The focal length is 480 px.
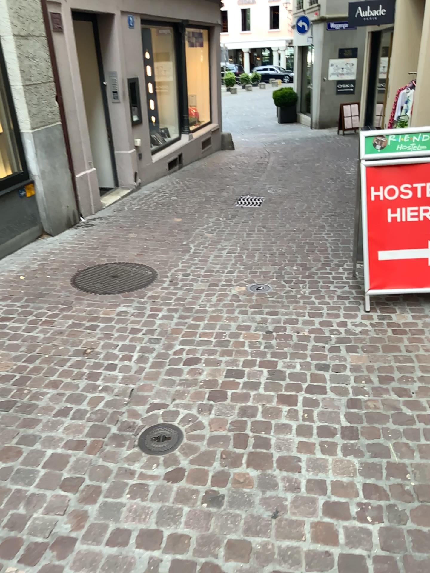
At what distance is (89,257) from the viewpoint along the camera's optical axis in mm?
4645

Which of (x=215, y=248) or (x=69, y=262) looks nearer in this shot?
(x=69, y=262)

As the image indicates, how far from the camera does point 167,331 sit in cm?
322

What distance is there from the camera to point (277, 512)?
177cm

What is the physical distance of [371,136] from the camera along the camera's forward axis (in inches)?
136

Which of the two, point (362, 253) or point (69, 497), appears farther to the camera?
point (362, 253)

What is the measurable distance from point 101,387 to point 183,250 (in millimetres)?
2398

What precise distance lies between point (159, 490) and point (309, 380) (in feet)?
3.35

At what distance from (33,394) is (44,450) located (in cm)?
47

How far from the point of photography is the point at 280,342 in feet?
9.79

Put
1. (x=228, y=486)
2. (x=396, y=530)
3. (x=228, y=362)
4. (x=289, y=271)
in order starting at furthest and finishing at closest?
(x=289, y=271), (x=228, y=362), (x=228, y=486), (x=396, y=530)

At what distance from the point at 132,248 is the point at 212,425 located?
291 cm

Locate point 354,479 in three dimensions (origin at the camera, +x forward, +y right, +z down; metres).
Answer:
(1.89, 0.56, 0.79)

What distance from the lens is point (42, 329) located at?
10.7 ft

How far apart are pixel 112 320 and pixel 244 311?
0.95m

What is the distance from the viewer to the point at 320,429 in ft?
7.15

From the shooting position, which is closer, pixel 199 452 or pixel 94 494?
pixel 94 494

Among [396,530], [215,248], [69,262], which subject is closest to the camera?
[396,530]

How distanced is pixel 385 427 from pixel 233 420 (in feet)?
2.29

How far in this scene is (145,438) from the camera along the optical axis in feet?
7.29

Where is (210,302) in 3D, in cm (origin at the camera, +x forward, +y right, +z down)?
(364, -3, 17)

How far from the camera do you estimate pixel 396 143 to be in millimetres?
3211

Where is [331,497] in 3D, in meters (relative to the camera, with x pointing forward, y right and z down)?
(1.82, 0.45, 0.83)
